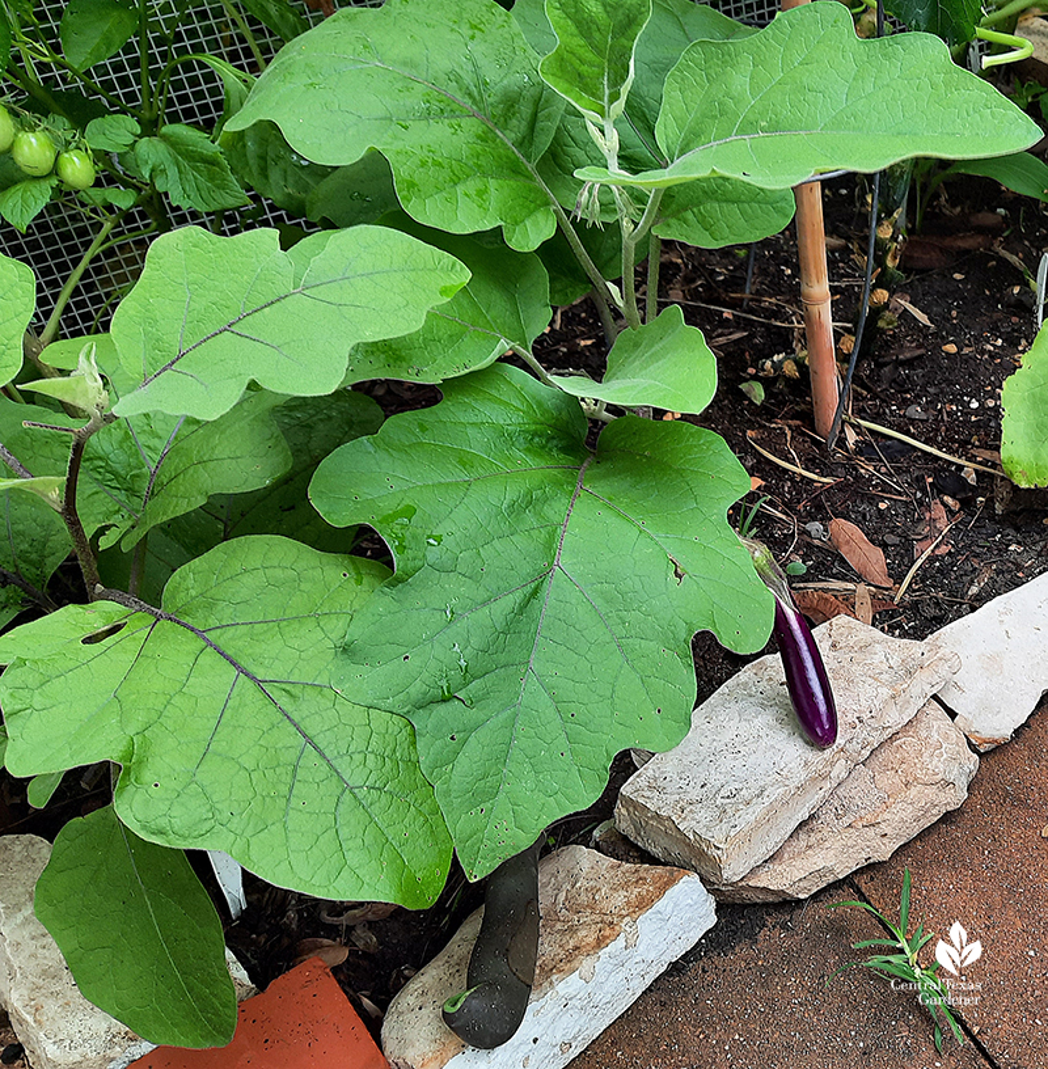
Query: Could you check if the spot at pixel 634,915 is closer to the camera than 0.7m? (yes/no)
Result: no
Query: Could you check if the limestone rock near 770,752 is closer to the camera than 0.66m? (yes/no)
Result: no
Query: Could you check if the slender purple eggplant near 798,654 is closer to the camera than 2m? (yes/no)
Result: yes
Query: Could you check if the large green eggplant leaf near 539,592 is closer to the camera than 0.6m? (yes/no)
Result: no
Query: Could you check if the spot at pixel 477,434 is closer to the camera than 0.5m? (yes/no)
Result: no
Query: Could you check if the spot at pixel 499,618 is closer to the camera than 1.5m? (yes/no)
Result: yes
